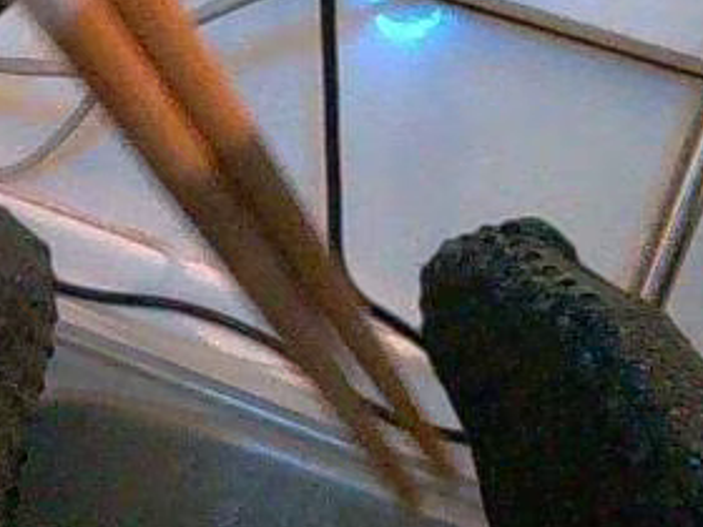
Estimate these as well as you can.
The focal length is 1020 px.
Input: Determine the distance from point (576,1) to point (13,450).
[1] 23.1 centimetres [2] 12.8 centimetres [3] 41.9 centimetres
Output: 3
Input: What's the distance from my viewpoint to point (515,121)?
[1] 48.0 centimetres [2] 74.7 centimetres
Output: 1
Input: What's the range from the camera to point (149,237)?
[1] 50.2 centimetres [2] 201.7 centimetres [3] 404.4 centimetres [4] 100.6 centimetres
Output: 1
